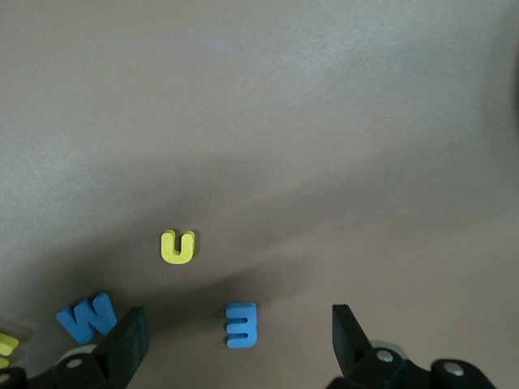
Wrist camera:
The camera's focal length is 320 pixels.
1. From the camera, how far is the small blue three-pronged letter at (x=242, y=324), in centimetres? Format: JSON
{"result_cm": 24.8}
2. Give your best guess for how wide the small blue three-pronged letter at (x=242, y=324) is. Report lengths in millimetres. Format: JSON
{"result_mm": 25}
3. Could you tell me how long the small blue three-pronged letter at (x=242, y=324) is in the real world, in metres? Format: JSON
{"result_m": 0.038}
